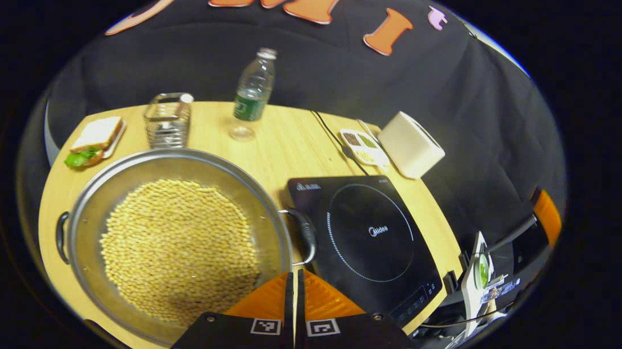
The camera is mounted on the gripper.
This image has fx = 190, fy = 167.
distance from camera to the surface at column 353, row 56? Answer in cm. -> 49.4cm.
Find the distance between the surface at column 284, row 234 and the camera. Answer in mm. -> 192mm.
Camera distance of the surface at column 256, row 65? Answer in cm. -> 26.0cm.
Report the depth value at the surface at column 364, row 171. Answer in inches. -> 17.8in.
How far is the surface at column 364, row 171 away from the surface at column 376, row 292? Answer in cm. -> 32.7cm.
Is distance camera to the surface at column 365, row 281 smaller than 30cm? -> Yes.
